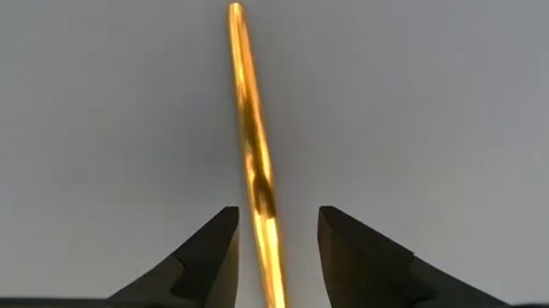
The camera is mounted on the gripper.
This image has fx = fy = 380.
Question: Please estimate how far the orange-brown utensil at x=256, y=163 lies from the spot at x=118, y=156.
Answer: 0.042m.

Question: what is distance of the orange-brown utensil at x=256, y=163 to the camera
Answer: 0.118m.

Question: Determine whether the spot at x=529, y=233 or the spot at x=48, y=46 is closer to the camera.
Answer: The spot at x=48, y=46.

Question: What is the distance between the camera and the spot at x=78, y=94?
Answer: 0.106m.

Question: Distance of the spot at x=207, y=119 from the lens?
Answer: 0.116m.

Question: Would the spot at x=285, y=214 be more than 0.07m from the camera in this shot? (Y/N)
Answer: Y.

